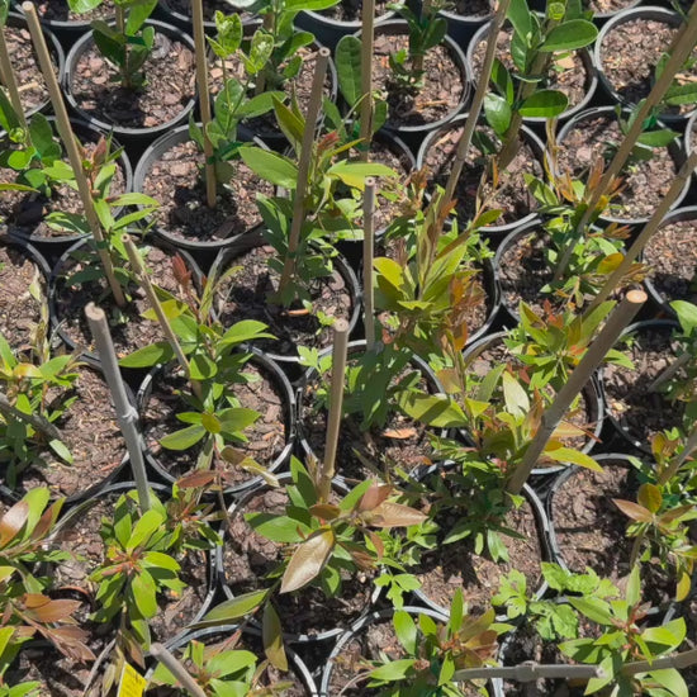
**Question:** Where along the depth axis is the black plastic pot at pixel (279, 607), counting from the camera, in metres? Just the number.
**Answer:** 1.071

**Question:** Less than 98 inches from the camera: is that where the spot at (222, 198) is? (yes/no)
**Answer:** yes

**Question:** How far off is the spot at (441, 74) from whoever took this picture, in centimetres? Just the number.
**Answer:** 141.1

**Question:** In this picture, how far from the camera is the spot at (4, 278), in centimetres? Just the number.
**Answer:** 120.3

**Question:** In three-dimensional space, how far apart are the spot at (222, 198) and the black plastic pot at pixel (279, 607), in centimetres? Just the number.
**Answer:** 42.6

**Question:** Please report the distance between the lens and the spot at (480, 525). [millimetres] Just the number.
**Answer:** 1083

